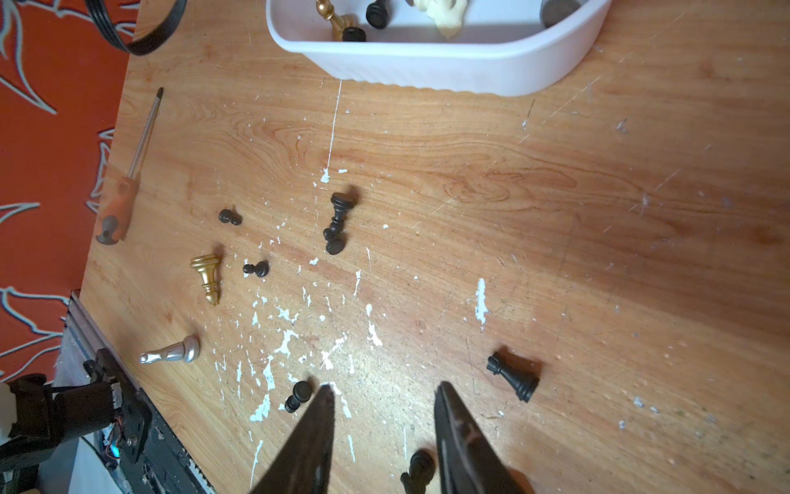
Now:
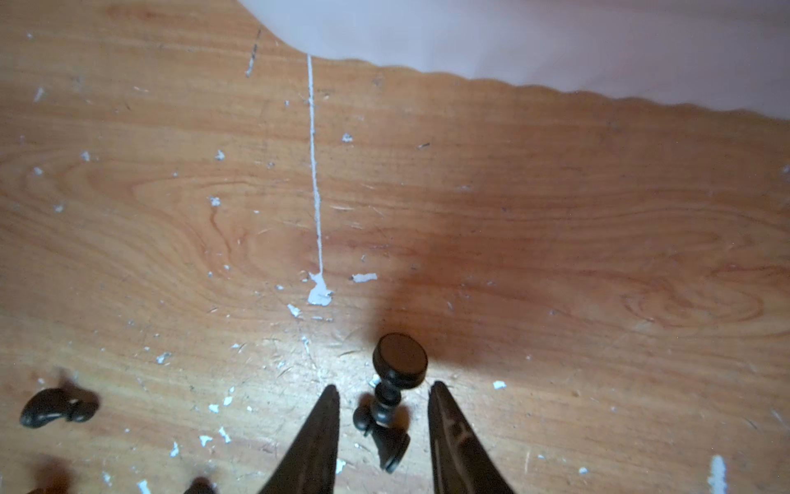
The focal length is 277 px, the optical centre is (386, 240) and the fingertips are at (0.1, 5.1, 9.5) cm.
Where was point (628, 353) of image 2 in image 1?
[443, 215]
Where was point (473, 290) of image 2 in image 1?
[382, 179]
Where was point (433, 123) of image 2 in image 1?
[378, 104]
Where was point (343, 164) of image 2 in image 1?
[344, 122]
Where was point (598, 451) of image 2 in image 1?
[423, 267]
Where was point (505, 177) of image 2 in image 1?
[401, 127]
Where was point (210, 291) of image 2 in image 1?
[289, 174]
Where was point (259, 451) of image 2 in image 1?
[288, 249]
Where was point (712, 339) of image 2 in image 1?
[483, 210]
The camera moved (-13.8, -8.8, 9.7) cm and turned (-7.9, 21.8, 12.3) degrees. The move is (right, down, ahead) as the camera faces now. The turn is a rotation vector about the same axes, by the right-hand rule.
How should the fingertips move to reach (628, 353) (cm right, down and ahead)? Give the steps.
In image 1: (443, 215)
Lens distortion: small
With the camera's turn undone = (443, 215) rotated by (7.9, -21.8, -12.3) degrees = (326, 175)
Parallax in x = 326 - 628 = -302 px
Pixels from centre = 326 - 386 = -60 px
Depth = (focal length · move right - pixels from centre · move ahead) / parallax = (277 · (-13.8) - (-60) · 9.7) / (-302) = (-3822.6 - (-582)) / (-302) = -3240.6 / (-302) = 10.7 cm
Right of the camera ≈ 9.4 cm
Down from the camera ≈ 4.1 cm
From the fingertips = (right, down, depth) - fingertips = (9.4, 4.1, 10.7) - (0.1, 5.1, 9.5) = (9.3, -1.0, 1.2) cm
Would closing now pinch that exact spot? no
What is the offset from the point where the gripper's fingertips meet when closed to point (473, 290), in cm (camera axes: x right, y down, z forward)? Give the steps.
In image 1: (382, 179)
Lens distortion: small
With the camera's turn undone = (382, 179) rotated by (7.9, -21.8, -12.3) degrees = (249, 144)
Parallax in x = 249 - 473 = -224 px
Pixels from centre = 249 - 386 = -137 px
Depth = (focal length · move right - pixels from centre · move ahead) / parallax = (277 · (-13.8) - (-137) · 9.7) / (-224) = (-3822.6 - (-1328.9)) / (-224) = -2493.7 / (-224) = 11.1 cm
Right of the camera = (x - centre x) · depth / focal length = (473 - 386) · 11.1 / 277 = 3.5 cm
Down from the camera = (y - centre y) · depth / focal length = (290 - 240) · 11.1 / 277 = 2.0 cm
From the fingertips = (right, down, depth) - fingertips = (3.5, 2.0, 11.1) - (0.1, 5.1, 9.5) = (3.4, -3.1, 1.6) cm
Would closing now pinch that exact spot? no
